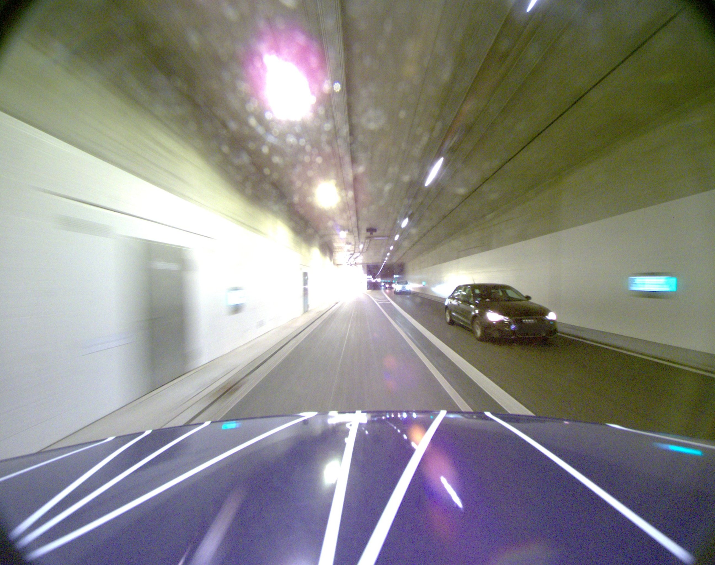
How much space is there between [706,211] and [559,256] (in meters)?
3.63

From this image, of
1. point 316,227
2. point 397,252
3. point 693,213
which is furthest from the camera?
point 397,252

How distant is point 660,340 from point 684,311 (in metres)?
0.78

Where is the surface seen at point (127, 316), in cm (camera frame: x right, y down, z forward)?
(-298, 41, 324)

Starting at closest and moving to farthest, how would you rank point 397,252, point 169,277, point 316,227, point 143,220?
1. point 143,220
2. point 169,277
3. point 316,227
4. point 397,252

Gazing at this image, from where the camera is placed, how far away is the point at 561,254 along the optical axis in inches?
321

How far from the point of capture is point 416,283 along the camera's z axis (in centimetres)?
3642

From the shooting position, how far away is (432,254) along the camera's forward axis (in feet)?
84.9

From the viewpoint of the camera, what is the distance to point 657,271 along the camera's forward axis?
17.8 feet

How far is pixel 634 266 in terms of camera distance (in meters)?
5.90

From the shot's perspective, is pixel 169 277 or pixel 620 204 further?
pixel 620 204

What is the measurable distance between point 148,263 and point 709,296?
9515mm

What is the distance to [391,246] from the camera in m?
23.4

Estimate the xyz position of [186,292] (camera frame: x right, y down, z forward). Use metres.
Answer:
(-3.04, 0.13, 4.42)

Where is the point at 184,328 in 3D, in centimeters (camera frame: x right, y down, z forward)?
(-300, 74, 432)

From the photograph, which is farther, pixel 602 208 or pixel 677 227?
pixel 602 208

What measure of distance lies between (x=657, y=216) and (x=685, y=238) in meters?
0.73

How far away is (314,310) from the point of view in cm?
1513

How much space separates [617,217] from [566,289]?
247 centimetres

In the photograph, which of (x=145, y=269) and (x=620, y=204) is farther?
(x=620, y=204)

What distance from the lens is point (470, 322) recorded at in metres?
6.89

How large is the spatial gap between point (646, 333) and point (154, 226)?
9.89m

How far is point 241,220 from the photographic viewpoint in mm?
6437
